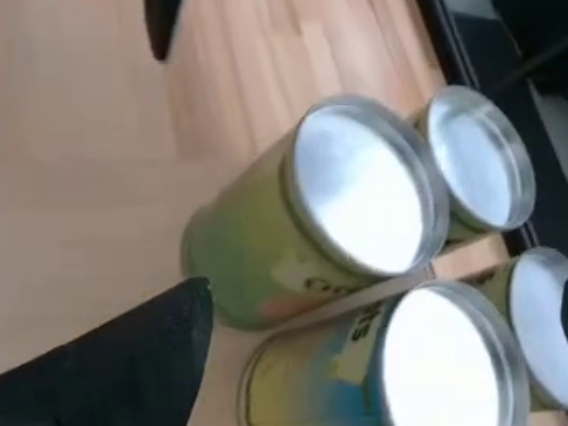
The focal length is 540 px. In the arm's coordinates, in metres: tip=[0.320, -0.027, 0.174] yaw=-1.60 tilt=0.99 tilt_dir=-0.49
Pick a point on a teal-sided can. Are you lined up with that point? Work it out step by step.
Teal-sided can: at (474, 143)
Going straight down, the gripper lands at: (139, 404)
Offset right in the image ≈ 0.088 m
Offset up in the image ≈ 0.100 m
Image right, in the arm's axes = (cos(yaw), sin(yaw)) = (cos(-1.60), sin(-1.60)) = (-0.029, -1.000)
Image up, in the arm's axes = (-sin(yaw), cos(yaw)) = (1.000, -0.029)
Move = offset right × image right + offset up × image up = 0.088 × (-0.029, -1.000) + 0.100 × (1.000, -0.029) = (0.097, -0.091) m
Target = tip + move = (0.320, -0.027) + (0.097, -0.091) = (0.417, -0.118) m
Length of the move = √(0.097² + (-0.091)²) = 0.133 m
Lined up (within 0.02 m)? 0.133 ≥ 0.02, so no
